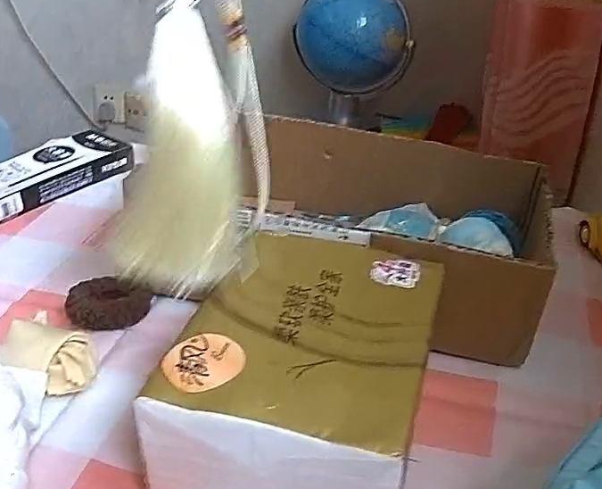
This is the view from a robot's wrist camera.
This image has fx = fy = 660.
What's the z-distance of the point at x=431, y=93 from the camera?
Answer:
About 1308 millimetres
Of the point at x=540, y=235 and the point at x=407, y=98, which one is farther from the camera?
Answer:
The point at x=407, y=98
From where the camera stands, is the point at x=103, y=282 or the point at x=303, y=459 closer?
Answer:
The point at x=303, y=459
